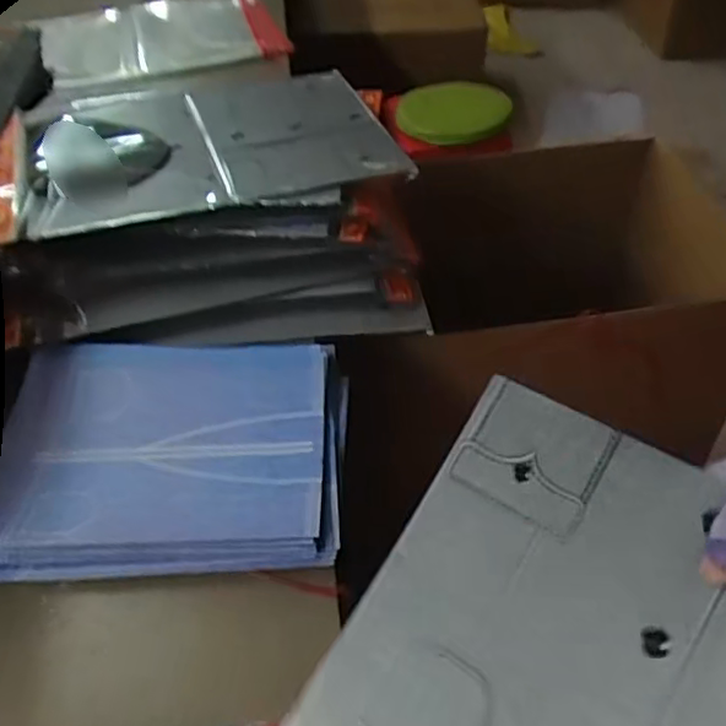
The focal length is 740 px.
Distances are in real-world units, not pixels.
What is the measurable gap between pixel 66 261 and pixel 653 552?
25.23 inches

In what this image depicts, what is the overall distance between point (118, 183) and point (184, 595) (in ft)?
1.44

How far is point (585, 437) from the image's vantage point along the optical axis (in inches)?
16.21

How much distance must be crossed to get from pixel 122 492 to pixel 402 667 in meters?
0.32

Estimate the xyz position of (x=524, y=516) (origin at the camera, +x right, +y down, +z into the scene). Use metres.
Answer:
(0.090, 0.086, 0.411)

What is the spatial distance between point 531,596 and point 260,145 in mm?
635

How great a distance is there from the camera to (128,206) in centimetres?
78.0

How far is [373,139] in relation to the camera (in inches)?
32.63

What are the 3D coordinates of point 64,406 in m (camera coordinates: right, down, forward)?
(-0.277, 0.040, 0.683)

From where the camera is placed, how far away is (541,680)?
0.37 meters

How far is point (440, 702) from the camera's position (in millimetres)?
380

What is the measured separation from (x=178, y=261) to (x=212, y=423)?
21.6 centimetres

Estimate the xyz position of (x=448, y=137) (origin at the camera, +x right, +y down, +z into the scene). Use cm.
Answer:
(20.4, -53.9, 176.7)

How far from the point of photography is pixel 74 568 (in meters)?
0.57

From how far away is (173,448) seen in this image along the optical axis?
0.65 metres

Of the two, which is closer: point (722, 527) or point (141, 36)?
point (722, 527)

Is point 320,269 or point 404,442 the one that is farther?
point 404,442

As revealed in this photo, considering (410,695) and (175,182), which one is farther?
(175,182)

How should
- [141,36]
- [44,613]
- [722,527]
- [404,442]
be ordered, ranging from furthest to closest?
[141,36] → [404,442] → [44,613] → [722,527]

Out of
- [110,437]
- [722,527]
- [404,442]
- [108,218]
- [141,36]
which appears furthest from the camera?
[141,36]

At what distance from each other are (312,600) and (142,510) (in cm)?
15.6

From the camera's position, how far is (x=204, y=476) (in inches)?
24.85

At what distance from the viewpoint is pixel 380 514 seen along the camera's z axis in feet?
3.19
